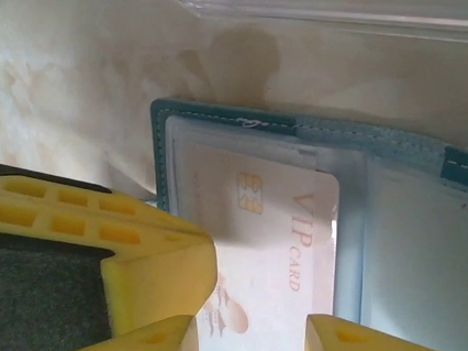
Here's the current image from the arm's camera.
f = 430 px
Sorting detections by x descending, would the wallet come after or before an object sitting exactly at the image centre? before
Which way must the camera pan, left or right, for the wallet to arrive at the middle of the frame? right
